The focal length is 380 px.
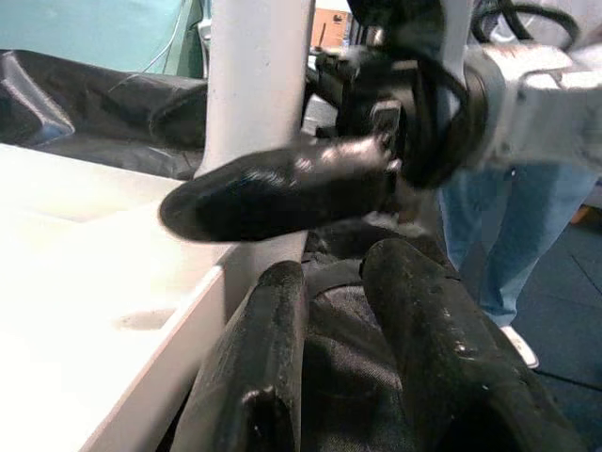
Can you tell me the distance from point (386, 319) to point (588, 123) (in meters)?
0.152

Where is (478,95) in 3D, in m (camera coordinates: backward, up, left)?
(-0.153, 0.052, -0.069)

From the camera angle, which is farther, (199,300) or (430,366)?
(199,300)

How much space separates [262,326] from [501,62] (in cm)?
15.3

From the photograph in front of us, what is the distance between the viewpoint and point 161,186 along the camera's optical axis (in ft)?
0.645

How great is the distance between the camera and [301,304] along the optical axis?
0.081 m

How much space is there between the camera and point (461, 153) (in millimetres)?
159

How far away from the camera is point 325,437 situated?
0.118 m

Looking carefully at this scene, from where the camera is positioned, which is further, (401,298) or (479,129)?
(479,129)

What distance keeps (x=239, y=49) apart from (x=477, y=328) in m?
0.106

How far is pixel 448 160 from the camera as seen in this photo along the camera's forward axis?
0.159 m

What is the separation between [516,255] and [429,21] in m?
0.897

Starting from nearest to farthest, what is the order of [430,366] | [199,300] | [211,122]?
[430,366], [199,300], [211,122]

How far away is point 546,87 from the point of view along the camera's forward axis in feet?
0.533

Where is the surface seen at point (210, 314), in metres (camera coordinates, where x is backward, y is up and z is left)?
(-0.107, -0.025, 0.027)

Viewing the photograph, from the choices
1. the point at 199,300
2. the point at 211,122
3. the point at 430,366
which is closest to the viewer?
the point at 430,366

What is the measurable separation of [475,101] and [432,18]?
38 mm

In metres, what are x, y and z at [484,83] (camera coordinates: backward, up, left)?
(-0.155, 0.058, -0.073)

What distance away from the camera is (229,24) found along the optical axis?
12.0cm

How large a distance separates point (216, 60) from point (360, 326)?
4.45 inches

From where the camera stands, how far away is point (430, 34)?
13.6 centimetres

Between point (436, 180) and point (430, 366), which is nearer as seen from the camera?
point (430, 366)

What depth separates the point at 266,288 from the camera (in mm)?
81
